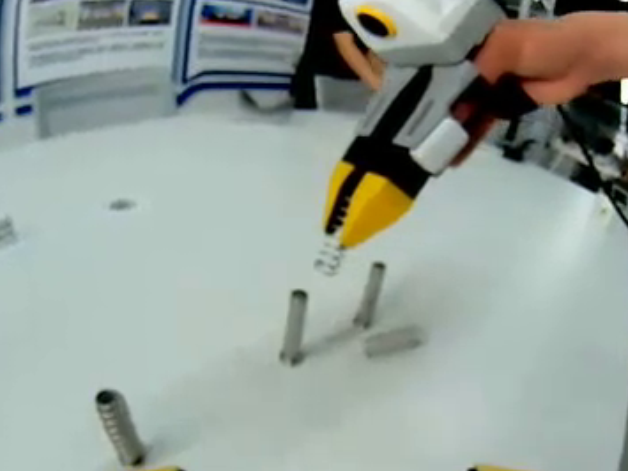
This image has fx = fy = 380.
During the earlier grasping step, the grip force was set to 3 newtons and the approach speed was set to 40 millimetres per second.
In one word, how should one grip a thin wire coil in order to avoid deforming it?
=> Gently
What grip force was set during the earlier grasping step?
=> 3 newtons
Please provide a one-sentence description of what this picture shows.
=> A hand operates a gripping tool with yellow jaws that holds a small metal spring above a white table, on which metal posts stand.
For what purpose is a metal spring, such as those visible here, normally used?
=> It is normally used to store and release mechanical energy.
Quick one: depth of the spot at 397,25? Use a full sentence.
=> Judging by eye, the spot at 397,25 is 18.6 cm from the camera.
